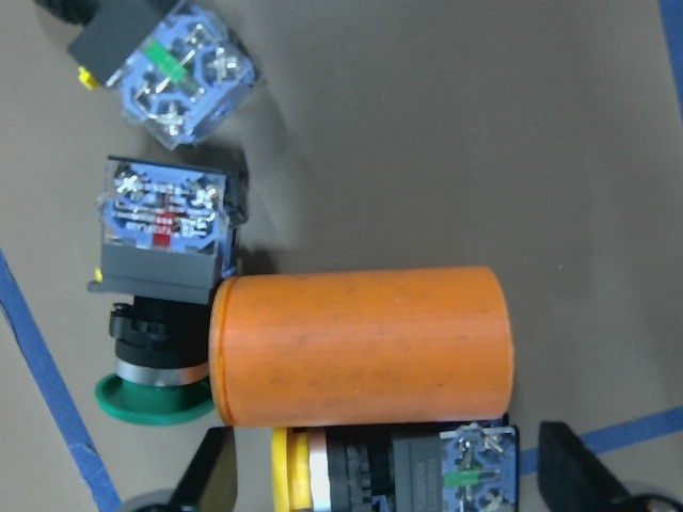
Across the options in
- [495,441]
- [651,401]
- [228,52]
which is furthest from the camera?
[651,401]

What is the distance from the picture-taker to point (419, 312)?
13.3cm

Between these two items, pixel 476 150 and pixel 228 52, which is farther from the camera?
pixel 476 150

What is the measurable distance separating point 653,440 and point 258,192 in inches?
6.84

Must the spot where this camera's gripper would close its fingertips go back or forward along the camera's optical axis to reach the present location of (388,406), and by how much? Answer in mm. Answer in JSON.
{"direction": "back", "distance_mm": 25}

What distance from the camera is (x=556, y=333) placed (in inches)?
7.03

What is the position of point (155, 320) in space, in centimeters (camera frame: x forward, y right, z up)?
(14.6, -5.6, -1.8)

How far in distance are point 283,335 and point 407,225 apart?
0.209ft

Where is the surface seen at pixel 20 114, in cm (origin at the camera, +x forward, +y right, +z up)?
(16.3, -10.7, 4.7)

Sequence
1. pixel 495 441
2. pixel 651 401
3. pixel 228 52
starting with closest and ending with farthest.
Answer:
1. pixel 228 52
2. pixel 495 441
3. pixel 651 401

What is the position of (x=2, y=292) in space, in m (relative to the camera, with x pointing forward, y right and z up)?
(0.175, -0.121, -0.012)

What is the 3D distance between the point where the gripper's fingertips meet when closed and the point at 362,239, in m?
0.065

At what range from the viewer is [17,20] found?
157mm

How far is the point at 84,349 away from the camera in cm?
17.9

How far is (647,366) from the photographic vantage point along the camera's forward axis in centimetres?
18.1

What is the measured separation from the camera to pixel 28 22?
0.157m

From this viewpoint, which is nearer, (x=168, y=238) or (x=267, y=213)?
(x=168, y=238)

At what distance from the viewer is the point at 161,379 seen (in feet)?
0.479

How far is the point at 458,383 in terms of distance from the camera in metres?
0.132

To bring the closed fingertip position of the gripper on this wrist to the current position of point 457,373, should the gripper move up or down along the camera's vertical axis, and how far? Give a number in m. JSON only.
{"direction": "up", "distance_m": 0.027}

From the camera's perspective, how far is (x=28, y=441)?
0.187 meters

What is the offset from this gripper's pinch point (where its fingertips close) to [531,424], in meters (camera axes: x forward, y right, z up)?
(0.026, 0.058, -0.005)

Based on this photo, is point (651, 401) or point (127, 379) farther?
point (651, 401)

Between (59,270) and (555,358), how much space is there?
18.0cm

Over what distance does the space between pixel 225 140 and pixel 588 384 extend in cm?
15.7

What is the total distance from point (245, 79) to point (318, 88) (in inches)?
1.13

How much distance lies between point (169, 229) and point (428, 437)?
0.100m
